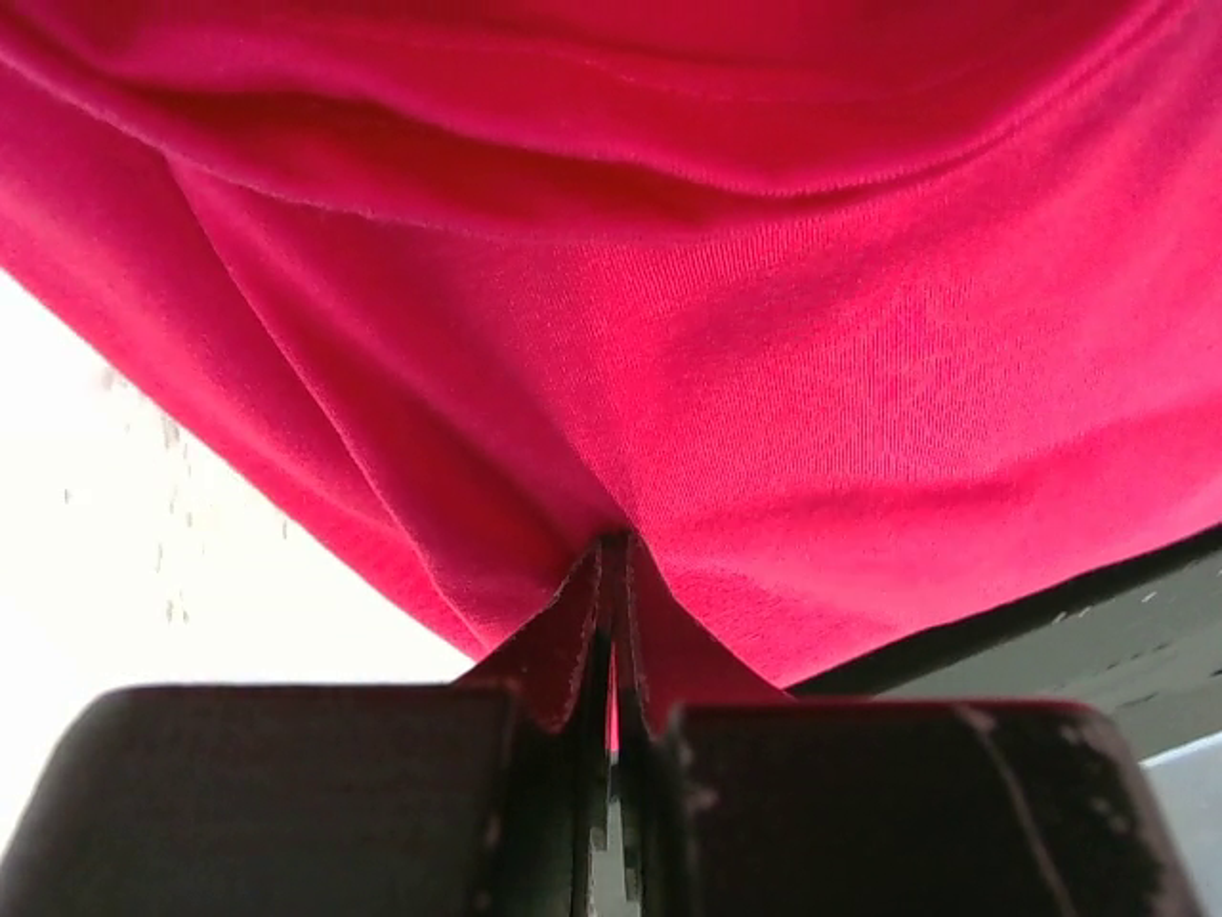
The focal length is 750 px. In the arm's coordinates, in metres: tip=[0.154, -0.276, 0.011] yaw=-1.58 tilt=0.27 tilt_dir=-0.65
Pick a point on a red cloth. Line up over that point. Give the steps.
Red cloth: at (829, 295)
Spot straight below the gripper: (613, 555)
Gap right in the picture ≈ 0.031 m
Gap up in the picture ≈ 0.057 m
Picture right, in the arm's axes = (cos(yaw), sin(yaw)) = (cos(-1.58), sin(-1.58)) = (-0.009, -1.000)
Picture up, in the arm's axes = (-sin(yaw), cos(yaw)) = (1.000, -0.009)
Move = gap right * picture right + gap up * picture up = 0.031 * (-0.009, -1.000) + 0.057 * (1.000, -0.009) = (0.057, -0.032) m
Goal = tip + move = (0.154, -0.276) + (0.057, -0.032) = (0.211, -0.308) m
Distance to move = sqrt(0.057^2 + (-0.032)^2) = 0.065 m
Already lined up (within 0.02 m)? 0.065 >= 0.02, so no
